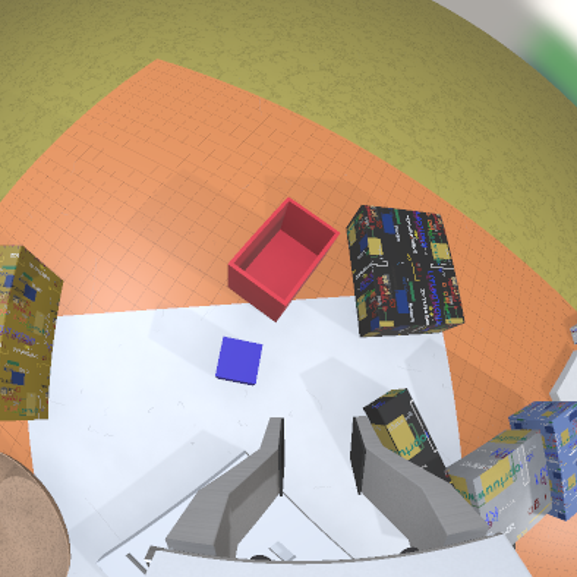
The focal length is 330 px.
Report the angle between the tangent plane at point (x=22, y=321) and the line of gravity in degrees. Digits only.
0
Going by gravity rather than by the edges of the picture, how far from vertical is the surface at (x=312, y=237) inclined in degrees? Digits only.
0
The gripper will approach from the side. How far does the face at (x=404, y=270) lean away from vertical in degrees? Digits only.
90
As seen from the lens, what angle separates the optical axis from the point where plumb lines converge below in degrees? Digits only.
22
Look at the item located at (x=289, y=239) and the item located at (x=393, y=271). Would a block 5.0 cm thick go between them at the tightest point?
No
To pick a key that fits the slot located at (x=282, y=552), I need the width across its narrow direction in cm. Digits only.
1.2
